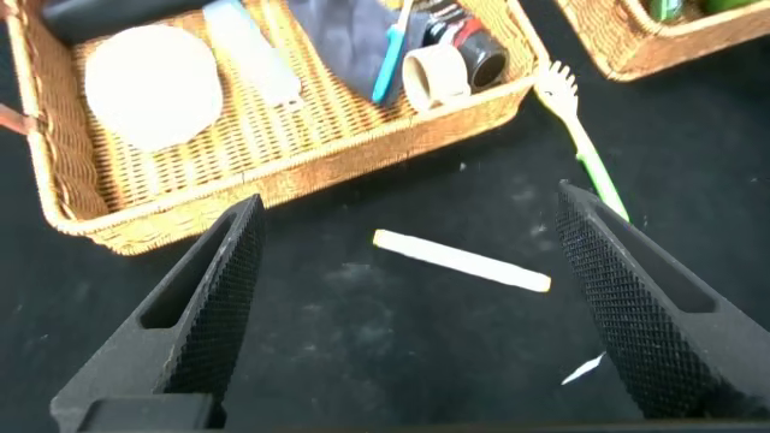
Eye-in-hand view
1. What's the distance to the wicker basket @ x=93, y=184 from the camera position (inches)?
Around 12.6 inches
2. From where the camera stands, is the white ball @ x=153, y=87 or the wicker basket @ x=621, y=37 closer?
The white ball
